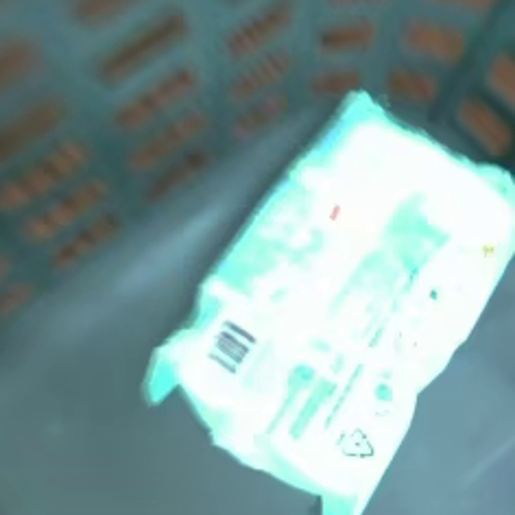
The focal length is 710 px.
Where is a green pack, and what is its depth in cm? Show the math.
Location: (354, 276)
Endpoints: (242, 460), (432, 141)
Apparent size = sqrt((432 - 242)^2 + (460 - 141)^2) = 371 px
Actual size: about 12.1 cm
Depth = focal length * actual size / apparent size = 710 * 12.1 / 371 = 23.2 cm
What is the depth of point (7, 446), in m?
0.24
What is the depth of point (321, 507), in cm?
23.3
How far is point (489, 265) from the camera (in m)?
0.22
